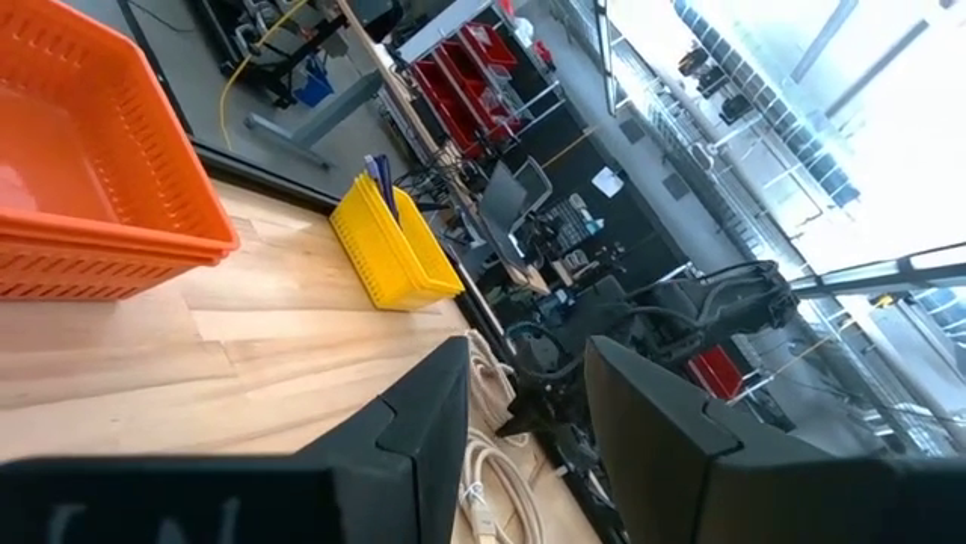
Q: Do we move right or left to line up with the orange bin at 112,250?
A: Left.
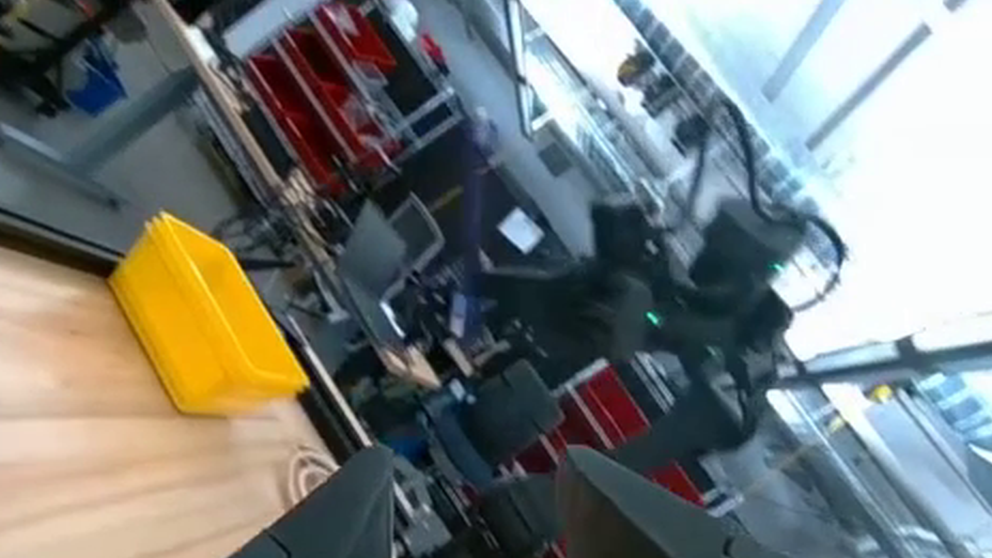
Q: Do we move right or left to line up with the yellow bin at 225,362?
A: Left.
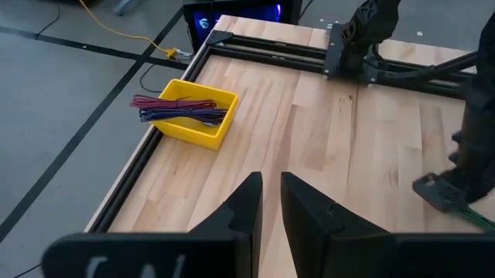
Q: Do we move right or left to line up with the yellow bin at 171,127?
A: Left.
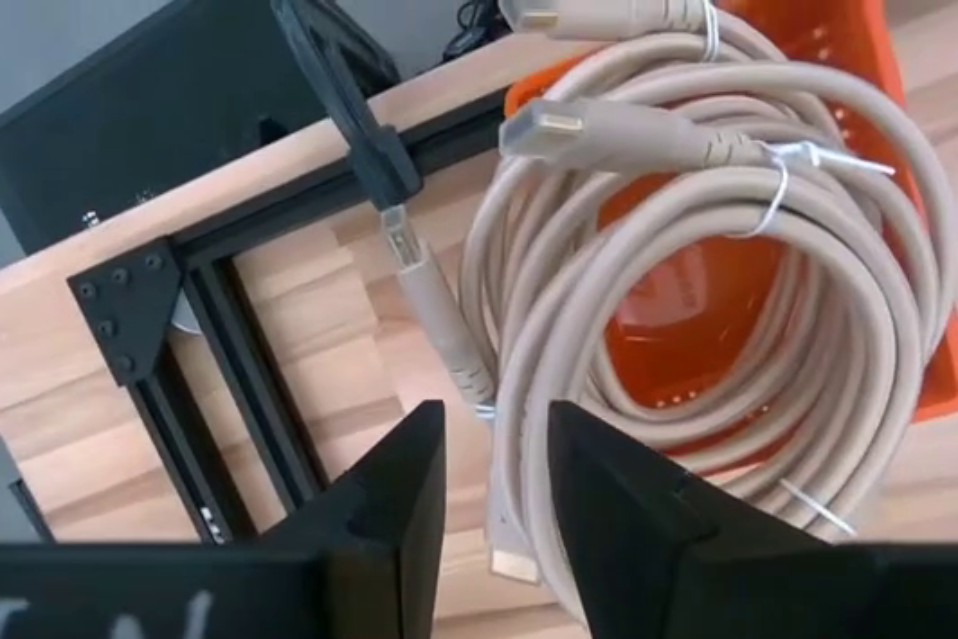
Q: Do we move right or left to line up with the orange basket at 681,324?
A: Right.
